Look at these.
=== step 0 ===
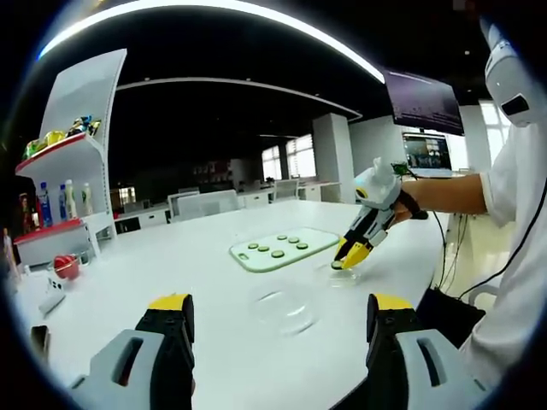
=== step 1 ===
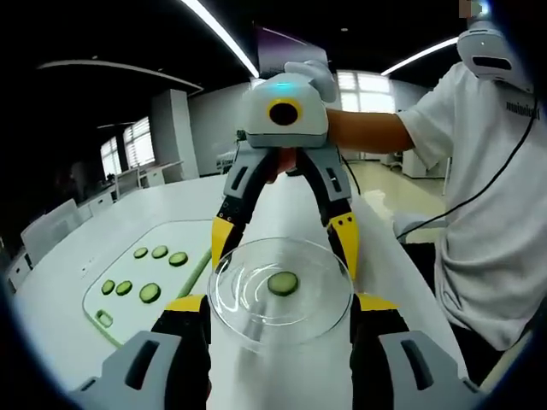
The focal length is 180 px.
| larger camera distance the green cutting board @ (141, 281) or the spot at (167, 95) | The spot at (167, 95). |
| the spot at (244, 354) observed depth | 4.3 inches. |
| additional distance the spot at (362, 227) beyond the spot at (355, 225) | 5.0 inches. |
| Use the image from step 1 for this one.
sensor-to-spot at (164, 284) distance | 7.1 inches. |
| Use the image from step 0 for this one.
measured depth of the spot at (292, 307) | 9.4 inches. |
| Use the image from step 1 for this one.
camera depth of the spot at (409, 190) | 90.8 inches. |
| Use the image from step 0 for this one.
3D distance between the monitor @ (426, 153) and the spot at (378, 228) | 35.1 inches. |
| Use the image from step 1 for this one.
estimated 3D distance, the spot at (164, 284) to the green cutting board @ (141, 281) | 1.8 inches. |
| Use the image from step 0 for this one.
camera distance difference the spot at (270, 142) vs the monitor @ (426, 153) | 173.3 inches. |
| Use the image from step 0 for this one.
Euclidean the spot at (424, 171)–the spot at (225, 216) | 47.4 inches. |
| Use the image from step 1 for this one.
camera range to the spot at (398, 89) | 134.6 inches. |
